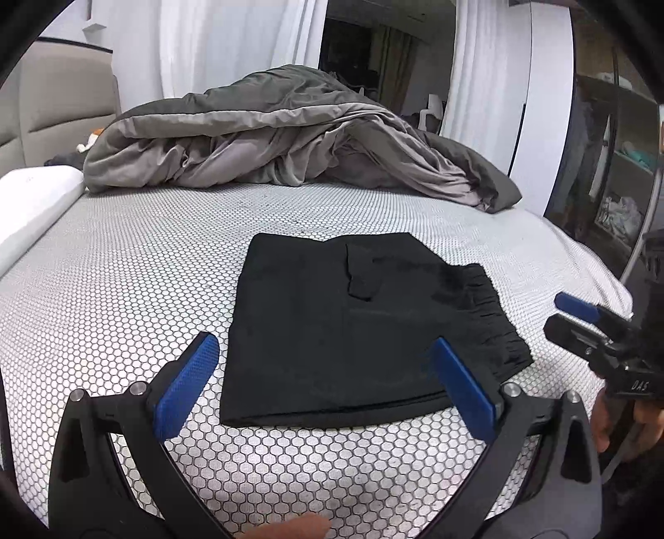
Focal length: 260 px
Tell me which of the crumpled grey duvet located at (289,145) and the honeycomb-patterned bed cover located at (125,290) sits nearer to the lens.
honeycomb-patterned bed cover
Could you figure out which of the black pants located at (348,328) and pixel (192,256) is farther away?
pixel (192,256)
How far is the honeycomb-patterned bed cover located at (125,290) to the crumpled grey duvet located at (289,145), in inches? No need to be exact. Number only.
22
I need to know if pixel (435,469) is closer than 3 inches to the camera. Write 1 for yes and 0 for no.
0
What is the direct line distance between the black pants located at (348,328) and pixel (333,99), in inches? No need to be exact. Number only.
27
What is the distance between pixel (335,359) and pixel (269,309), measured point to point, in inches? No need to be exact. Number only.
4
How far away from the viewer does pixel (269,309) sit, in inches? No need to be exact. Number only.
11
